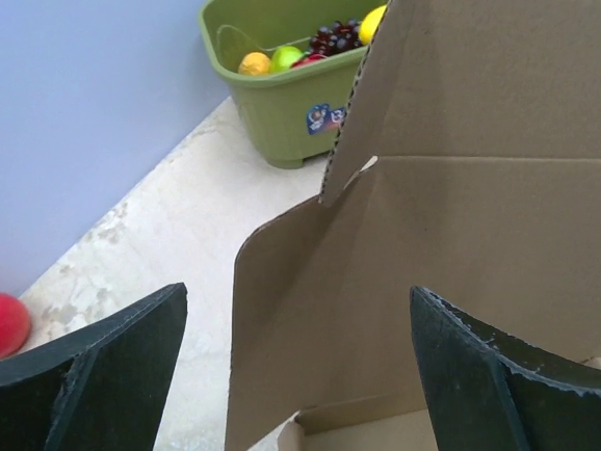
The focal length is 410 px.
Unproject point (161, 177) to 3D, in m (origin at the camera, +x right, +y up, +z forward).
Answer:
(-0.215, 0.075, 0.639)

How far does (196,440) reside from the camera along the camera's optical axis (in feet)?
1.295

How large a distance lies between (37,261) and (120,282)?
123 millimetres

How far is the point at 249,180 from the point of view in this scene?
0.601m

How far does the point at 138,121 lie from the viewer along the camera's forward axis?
60.8cm

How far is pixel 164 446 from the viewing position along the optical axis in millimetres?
396

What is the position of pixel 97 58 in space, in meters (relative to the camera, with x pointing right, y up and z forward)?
(-0.259, 0.213, 0.525)

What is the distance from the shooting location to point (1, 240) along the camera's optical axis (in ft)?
1.661

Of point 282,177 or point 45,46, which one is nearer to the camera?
point 45,46

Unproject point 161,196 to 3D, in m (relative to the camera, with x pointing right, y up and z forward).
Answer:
(-0.206, 0.043, 0.612)

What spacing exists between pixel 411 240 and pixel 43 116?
501 mm

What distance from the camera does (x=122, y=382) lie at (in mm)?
101

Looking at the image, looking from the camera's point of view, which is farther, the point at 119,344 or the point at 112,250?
the point at 112,250

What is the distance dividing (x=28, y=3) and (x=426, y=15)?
0.496 meters

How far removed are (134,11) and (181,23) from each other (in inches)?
3.11

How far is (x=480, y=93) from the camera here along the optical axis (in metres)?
0.137

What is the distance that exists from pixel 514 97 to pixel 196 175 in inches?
21.38

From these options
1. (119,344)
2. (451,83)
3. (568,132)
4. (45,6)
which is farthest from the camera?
(45,6)

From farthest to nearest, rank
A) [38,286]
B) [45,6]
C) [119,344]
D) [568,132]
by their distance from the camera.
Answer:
[38,286]
[45,6]
[568,132]
[119,344]

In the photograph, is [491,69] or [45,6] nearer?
[491,69]

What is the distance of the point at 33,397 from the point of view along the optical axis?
0.230ft

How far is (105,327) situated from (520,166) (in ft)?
0.524

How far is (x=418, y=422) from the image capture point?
33.5cm
